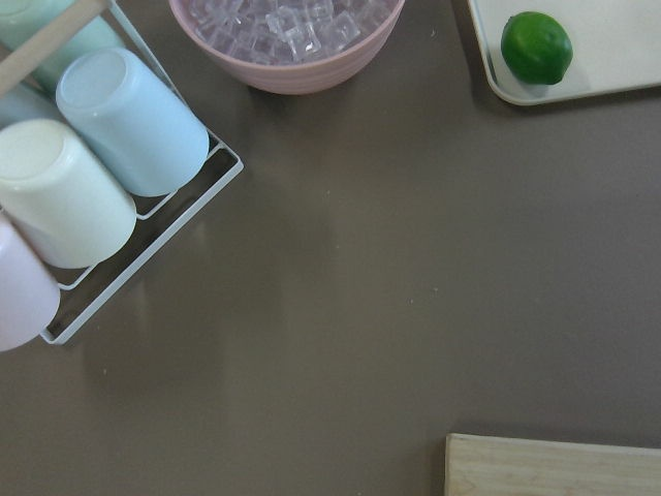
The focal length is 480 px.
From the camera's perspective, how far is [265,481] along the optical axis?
37.7 centimetres

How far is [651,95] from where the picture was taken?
1.428 ft

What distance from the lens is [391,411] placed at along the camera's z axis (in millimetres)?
384

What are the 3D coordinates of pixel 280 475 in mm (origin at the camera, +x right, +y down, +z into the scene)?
(-40, 177, 377)

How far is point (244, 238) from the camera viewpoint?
42.5cm

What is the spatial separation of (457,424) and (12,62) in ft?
1.27

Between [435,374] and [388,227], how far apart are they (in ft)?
0.42

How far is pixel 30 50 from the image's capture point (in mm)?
275

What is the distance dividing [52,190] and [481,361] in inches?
12.88

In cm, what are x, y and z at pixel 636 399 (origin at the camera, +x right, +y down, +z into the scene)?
(24.0, 11.7, 37.6)

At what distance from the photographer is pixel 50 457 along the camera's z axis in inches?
15.35

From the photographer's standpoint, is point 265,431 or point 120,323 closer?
point 265,431

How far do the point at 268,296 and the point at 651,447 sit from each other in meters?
0.32

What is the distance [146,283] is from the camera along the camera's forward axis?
42.0 cm

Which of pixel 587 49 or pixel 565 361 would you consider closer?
pixel 565 361

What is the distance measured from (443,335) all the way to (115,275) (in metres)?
0.29

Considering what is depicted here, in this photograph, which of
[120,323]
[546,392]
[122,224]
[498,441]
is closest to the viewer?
[122,224]

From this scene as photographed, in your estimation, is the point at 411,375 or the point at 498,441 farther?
the point at 411,375

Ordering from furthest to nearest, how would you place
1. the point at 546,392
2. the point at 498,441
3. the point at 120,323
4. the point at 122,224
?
the point at 120,323 → the point at 546,392 → the point at 498,441 → the point at 122,224

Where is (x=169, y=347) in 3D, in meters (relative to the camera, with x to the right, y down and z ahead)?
(-0.136, 0.082, 0.406)

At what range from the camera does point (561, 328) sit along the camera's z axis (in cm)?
39.2

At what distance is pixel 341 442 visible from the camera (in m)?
0.38

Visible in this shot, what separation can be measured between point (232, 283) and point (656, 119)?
40.5 centimetres
